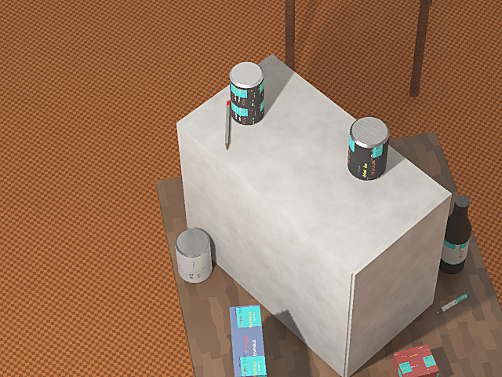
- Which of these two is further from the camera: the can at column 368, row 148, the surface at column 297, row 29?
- The surface at column 297, row 29
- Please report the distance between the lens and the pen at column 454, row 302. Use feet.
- 9.2 ft
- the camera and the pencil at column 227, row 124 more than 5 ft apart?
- Yes
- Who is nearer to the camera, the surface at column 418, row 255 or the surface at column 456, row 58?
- The surface at column 418, row 255
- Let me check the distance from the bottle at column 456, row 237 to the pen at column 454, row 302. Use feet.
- 0.5 ft
